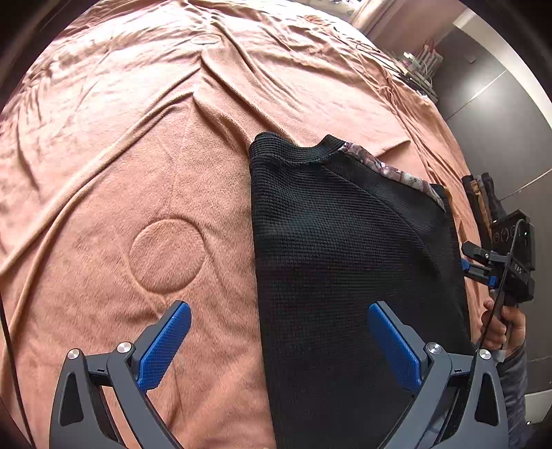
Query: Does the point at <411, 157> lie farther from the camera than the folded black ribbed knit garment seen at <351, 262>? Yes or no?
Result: yes
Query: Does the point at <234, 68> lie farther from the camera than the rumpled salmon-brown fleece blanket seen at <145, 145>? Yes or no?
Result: yes
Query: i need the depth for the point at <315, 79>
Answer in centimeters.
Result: Maybe 30.7 cm.
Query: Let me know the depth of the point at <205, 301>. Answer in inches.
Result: 5.5 in, roughly.
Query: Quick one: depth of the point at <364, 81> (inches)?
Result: Approximately 14.4 in.
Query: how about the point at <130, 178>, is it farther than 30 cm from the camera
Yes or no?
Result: no
